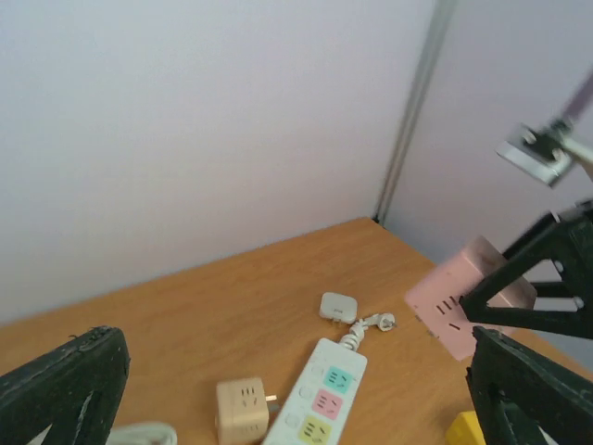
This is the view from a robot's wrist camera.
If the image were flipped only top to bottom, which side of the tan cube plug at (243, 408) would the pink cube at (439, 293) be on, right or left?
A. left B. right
B
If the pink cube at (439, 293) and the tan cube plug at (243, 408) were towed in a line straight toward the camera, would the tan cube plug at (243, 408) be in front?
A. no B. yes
A
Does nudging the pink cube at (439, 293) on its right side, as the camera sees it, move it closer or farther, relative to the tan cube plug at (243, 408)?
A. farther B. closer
B
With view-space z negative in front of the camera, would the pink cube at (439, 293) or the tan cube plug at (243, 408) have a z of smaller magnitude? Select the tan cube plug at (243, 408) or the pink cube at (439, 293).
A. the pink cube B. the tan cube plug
A
